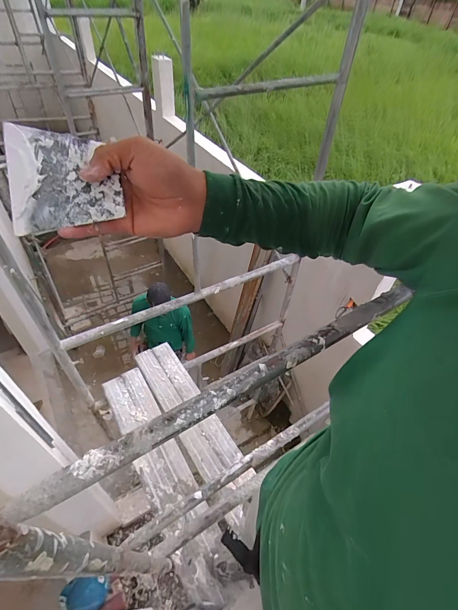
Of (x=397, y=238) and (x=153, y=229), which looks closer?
(x=397, y=238)

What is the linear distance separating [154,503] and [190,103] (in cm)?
146.6

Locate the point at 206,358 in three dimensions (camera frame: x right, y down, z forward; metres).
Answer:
(-0.135, 0.321, 1.836)

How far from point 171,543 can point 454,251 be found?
0.99 metres

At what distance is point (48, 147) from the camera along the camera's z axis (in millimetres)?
303

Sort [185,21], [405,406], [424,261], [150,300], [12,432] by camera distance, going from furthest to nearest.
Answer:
[150,300] > [12,432] > [185,21] > [424,261] > [405,406]

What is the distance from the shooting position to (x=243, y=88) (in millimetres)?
958

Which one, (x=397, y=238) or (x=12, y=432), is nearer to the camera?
(x=397, y=238)

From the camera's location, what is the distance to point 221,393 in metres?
0.31

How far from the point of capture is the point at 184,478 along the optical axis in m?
1.36

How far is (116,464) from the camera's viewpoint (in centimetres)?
26.8

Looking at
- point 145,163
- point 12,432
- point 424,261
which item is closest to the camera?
point 424,261

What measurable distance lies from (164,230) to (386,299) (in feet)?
0.95

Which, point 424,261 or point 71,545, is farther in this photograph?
point 71,545

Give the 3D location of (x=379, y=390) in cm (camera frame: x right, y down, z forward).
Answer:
(12.5, 7.1, 25.6)

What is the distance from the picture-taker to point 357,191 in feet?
1.32

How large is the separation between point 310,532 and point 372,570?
3.20 inches

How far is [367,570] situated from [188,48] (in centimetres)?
104.5

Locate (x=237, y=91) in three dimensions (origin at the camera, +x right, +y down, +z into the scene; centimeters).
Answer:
(2.6, -63.3, 95.2)

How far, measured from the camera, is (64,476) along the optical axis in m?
0.26

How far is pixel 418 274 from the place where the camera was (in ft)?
0.90

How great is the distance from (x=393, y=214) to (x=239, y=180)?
0.529 feet

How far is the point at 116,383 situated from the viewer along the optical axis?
162.1 centimetres
